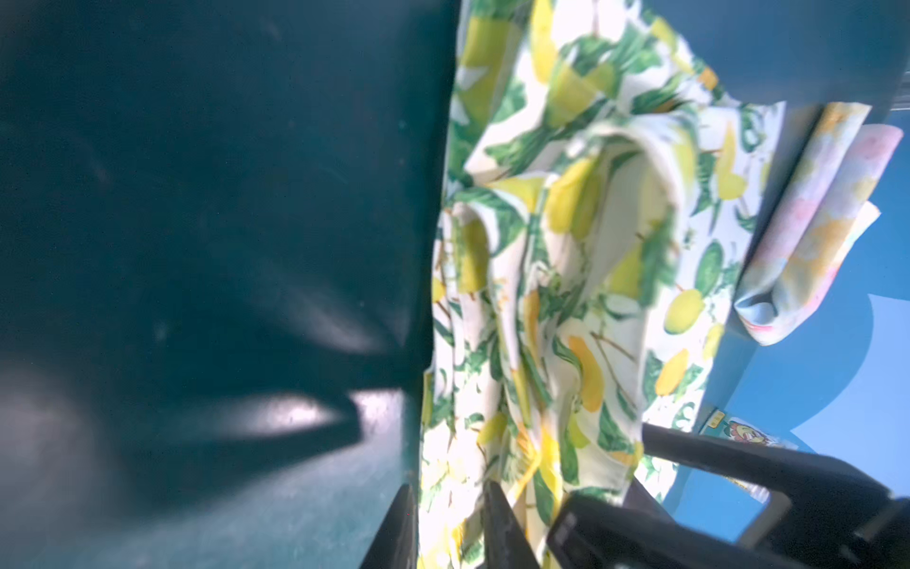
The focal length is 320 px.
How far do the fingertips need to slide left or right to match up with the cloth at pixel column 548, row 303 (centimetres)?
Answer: Best guess: 2.8 cm to the right.
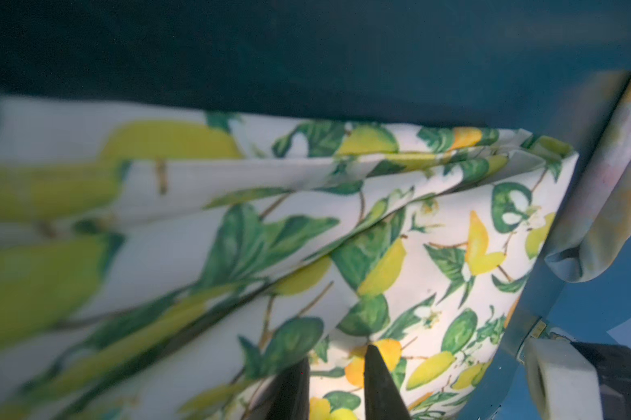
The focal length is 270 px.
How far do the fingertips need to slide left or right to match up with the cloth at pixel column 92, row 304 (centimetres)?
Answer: Best guess: 4.8 cm to the left.
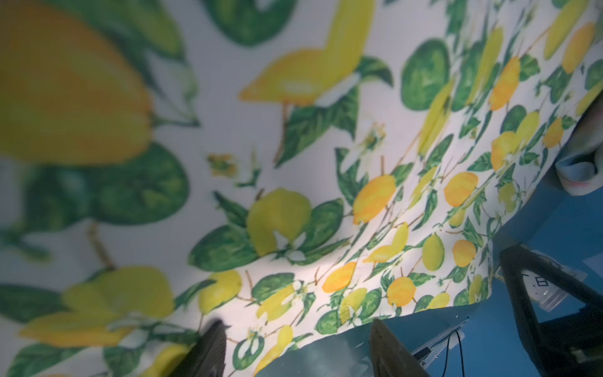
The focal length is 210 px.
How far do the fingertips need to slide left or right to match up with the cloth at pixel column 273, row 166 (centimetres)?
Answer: Best guess: 0.8 cm to the left.
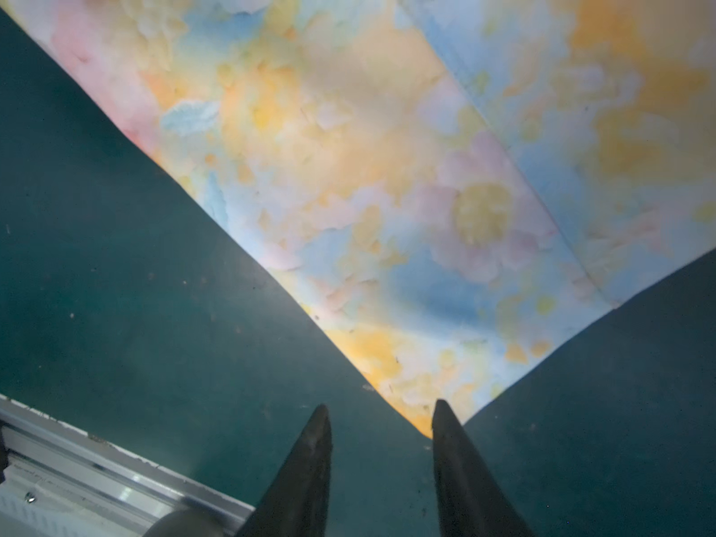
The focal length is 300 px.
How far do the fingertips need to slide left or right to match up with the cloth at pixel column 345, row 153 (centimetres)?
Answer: Best guess: 1.6 cm to the left.
